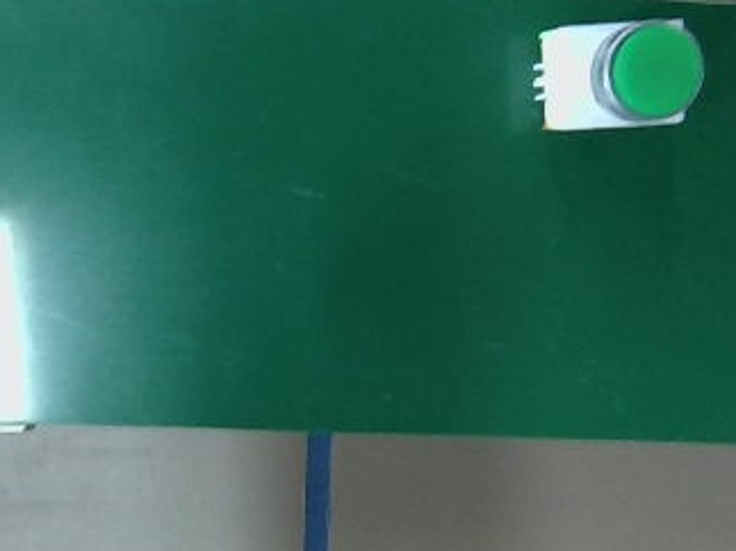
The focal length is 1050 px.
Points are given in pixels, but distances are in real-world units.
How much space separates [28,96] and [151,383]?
103 millimetres

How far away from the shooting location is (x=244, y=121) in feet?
1.146

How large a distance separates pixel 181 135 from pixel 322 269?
0.065m

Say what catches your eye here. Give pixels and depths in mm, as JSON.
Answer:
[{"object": "button", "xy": [618, 78], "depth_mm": 326}]

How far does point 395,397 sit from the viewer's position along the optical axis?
0.363 metres

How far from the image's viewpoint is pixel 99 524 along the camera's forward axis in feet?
1.419

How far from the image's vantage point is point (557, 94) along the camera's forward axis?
1.153 ft

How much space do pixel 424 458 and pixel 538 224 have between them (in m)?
0.127

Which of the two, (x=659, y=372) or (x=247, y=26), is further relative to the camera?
(x=659, y=372)

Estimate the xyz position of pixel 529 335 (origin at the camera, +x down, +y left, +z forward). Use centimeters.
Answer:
(2.1, -5.6, 36.5)

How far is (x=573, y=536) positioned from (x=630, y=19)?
0.218 metres

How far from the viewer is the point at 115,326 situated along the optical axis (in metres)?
0.353

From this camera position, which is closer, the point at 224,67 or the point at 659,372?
the point at 224,67

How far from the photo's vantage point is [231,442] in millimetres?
432

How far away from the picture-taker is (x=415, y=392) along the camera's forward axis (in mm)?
364

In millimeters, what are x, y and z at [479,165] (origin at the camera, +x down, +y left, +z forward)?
(-37, -38, 357)

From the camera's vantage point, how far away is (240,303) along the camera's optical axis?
356 millimetres
